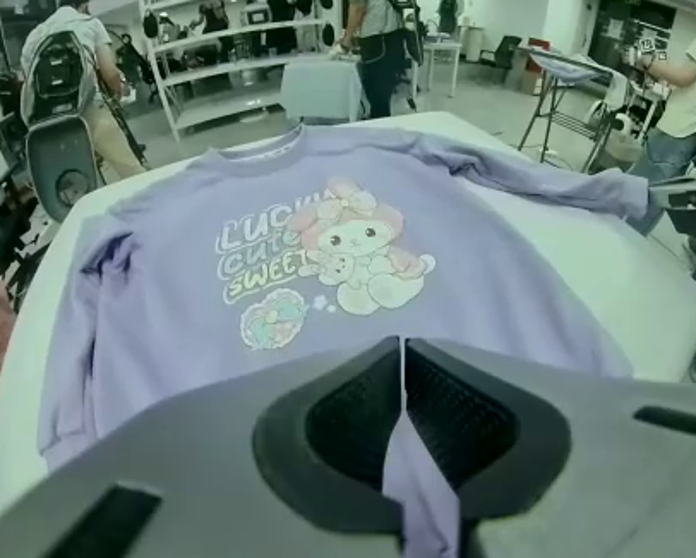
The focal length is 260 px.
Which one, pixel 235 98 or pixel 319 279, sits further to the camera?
pixel 235 98

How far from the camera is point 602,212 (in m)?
0.24

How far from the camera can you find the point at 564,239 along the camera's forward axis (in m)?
0.23

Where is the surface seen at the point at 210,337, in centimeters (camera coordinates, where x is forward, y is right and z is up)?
(20.7, -11.0, -4.9)

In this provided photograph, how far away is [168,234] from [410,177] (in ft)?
0.99

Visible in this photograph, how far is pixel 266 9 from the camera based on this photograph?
5.990ft

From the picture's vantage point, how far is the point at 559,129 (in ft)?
6.81

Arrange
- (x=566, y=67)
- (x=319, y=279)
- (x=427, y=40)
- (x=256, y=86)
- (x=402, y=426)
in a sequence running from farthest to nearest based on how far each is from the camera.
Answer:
(x=256, y=86) > (x=427, y=40) > (x=566, y=67) > (x=319, y=279) > (x=402, y=426)

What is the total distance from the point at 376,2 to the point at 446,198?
2039mm

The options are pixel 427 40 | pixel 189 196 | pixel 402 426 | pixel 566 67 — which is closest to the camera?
pixel 402 426

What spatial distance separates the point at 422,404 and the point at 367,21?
2.25 m

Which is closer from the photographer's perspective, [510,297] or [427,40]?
[510,297]

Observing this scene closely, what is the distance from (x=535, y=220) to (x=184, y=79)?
326.6cm

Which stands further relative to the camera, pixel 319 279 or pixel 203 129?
pixel 203 129

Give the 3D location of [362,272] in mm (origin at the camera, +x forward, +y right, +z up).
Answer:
(231, 13, 6)

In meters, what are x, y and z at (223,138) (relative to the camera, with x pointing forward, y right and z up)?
(2.344, -1.339, 1.359)

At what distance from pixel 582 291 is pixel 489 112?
11.166 feet

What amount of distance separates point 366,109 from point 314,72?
54.1cm

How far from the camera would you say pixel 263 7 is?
1.80 m

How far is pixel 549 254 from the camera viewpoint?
8.78 inches

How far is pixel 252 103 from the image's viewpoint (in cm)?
247.7

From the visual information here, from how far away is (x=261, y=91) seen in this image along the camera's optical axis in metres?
2.71

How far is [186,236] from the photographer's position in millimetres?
281
